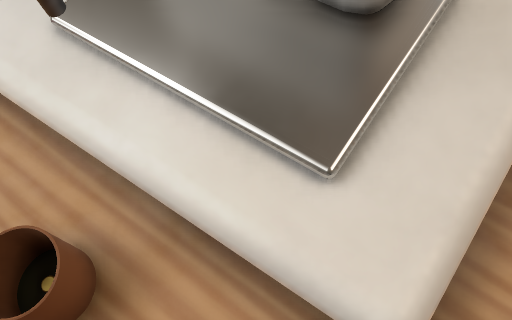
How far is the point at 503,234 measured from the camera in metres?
0.416

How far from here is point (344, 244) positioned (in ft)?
1.213

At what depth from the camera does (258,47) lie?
0.447 meters

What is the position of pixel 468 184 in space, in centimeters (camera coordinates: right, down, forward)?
(17.6, 2.0, 38.0)

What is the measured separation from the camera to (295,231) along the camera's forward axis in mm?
379

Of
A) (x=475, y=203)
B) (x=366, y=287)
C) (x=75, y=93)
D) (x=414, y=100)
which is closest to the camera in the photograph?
(x=366, y=287)

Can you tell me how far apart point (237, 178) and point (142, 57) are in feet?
0.533

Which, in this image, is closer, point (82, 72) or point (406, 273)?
point (406, 273)

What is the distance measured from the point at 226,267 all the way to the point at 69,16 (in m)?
0.316

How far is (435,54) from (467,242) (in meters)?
0.179

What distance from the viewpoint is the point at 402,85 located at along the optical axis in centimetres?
42.7

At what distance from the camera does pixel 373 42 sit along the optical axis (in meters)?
0.433

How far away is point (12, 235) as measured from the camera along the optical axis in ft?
1.338

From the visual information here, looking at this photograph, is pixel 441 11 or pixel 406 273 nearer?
pixel 406 273

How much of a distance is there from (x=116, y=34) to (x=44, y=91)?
3.76 inches

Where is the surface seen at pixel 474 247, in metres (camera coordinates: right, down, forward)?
(0.198, 0.079, 0.415)

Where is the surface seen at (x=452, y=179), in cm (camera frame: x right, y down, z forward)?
(16.4, 1.6, 38.2)

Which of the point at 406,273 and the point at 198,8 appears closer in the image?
the point at 406,273

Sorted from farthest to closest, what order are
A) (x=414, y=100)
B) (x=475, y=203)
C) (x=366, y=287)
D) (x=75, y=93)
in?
(x=75, y=93)
(x=414, y=100)
(x=475, y=203)
(x=366, y=287)

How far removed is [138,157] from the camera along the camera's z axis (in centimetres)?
43.0

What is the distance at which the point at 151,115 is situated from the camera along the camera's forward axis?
44.6cm

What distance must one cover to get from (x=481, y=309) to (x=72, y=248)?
1.203 feet

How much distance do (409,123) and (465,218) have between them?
9.4cm
